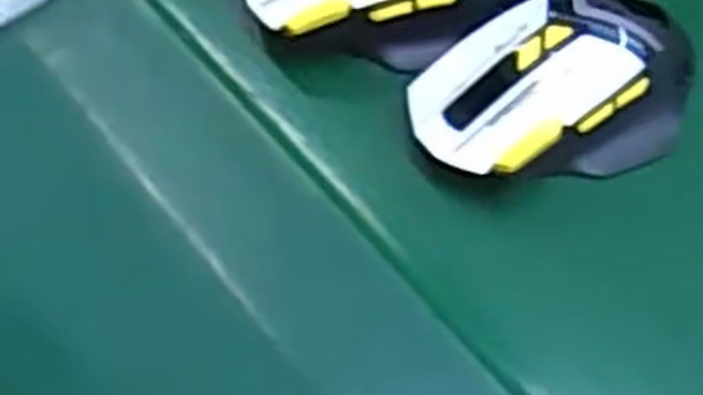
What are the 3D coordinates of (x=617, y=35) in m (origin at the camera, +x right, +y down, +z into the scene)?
(0.097, -0.059, 0.413)

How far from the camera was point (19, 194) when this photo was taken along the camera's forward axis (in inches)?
17.08

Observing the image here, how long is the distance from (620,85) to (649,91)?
0.02 meters

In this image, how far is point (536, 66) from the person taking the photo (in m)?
0.41

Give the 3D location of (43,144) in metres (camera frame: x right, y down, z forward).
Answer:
(-0.118, -0.020, 0.444)

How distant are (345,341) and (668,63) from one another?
160mm

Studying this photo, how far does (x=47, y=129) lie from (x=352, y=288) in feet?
0.45

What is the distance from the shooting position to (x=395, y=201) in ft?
1.39

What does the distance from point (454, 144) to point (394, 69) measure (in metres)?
0.05

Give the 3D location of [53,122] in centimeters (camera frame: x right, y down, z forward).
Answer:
(-11.5, -2.9, 44.7)

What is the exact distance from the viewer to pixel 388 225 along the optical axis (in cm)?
42.0

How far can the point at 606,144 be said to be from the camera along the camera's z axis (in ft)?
1.38

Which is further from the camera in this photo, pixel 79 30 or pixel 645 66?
pixel 79 30

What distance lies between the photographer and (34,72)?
453 millimetres

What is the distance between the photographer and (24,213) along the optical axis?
430 millimetres

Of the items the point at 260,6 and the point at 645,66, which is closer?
the point at 645,66

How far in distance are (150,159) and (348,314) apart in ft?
0.34

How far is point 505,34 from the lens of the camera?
0.42m

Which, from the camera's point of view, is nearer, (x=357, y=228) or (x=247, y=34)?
(x=357, y=228)

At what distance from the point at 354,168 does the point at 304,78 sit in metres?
0.05

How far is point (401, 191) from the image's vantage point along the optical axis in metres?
0.42
